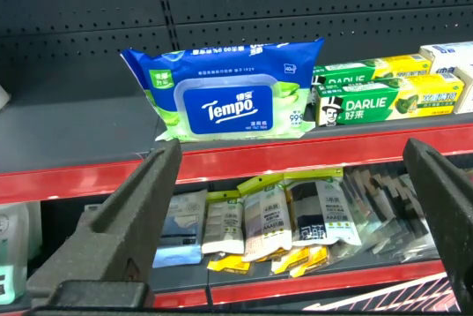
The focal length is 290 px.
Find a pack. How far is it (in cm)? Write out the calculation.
Position in the image: (227, 93)
Endpoints: (147, 97), (309, 88)
Size in pixels = √((309 − 147)² + (97 − 88)²) = 162 px
True size ≈ 18.9 cm
Distance = focal length × true size ÷ size in pixels = 290 × 18.9 ÷ 162 = 33.8 cm
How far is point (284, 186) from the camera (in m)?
0.76
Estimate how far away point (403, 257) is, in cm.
75.9
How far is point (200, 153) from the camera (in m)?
0.37
